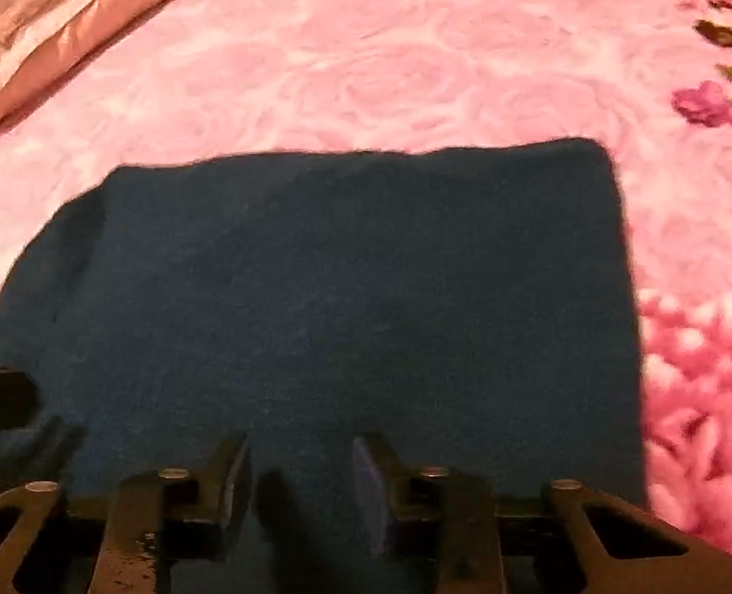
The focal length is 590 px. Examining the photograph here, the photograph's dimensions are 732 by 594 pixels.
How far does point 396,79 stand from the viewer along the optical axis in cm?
45.3

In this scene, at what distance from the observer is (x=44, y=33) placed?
1.771 feet

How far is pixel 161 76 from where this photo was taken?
54.1 centimetres

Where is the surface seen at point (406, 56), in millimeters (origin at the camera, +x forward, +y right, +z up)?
(472, 38, 200)

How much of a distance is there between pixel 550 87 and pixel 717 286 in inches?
7.91

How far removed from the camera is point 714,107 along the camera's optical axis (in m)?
0.373

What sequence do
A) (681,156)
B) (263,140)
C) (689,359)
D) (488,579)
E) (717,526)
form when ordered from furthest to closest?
(263,140) → (681,156) → (689,359) → (717,526) → (488,579)

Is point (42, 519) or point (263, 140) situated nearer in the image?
point (42, 519)

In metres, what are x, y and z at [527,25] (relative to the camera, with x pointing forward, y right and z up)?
(0.469, 0.147, 0.234)

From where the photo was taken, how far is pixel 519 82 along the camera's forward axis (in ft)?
1.387

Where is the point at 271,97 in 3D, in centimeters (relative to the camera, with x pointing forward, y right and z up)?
(47.2, -7.6, 16.6)

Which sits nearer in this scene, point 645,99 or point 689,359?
point 689,359

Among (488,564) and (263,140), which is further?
(263,140)

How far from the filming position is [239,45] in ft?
1.786

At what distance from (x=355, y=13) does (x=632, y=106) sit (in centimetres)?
29.0

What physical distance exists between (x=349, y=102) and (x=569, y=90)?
169 mm

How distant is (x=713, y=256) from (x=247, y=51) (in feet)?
1.452

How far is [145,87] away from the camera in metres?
0.536

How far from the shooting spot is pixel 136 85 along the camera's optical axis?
1.781 ft

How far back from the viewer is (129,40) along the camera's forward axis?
615 millimetres

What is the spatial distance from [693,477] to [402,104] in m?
0.321

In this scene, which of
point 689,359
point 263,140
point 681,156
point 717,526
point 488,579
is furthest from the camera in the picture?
point 263,140

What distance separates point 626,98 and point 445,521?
1.319ft
